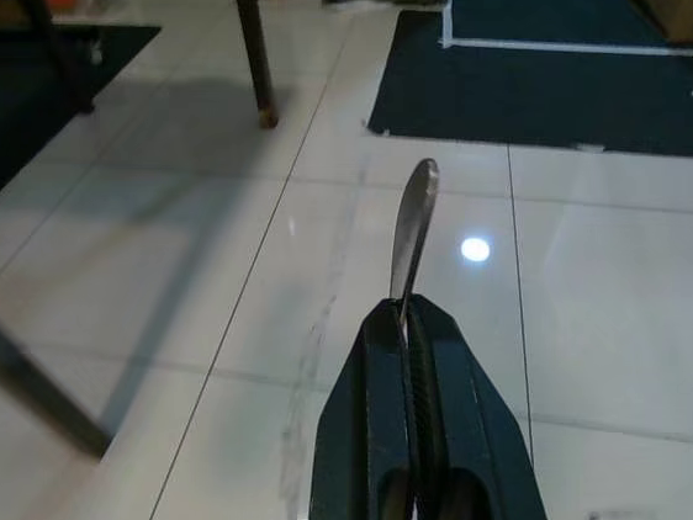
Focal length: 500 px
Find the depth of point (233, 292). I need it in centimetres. Around 99.1 cm.
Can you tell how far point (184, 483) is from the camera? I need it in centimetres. Roughly 75.5 cm.
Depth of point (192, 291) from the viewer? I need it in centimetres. Approximately 99.8 cm.
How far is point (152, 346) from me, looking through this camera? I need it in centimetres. Approximately 91.6 cm.
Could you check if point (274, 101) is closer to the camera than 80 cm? no
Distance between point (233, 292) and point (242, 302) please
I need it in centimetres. My estimate is 3.3 cm.
